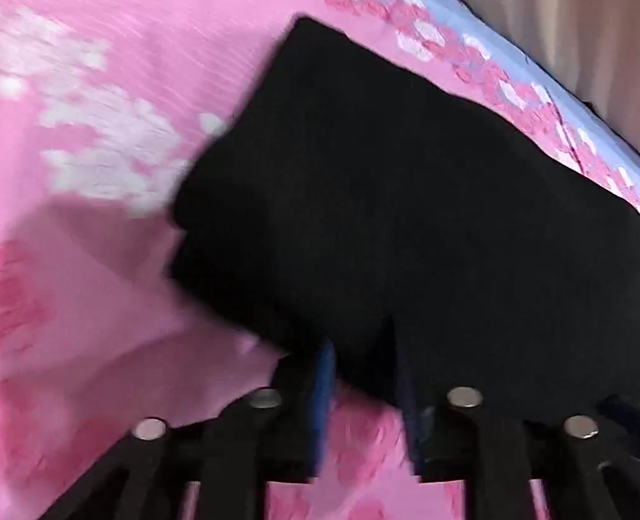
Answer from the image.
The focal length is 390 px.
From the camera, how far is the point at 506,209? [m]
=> 0.184 metres.
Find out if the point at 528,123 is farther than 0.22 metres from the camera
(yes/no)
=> Yes.
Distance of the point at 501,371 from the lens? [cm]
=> 15.6 centimetres.
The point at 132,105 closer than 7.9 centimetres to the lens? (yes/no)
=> No.
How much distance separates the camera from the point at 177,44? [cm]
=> 17.1 centimetres.
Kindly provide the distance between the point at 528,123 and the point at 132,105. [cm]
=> 33.0 centimetres.
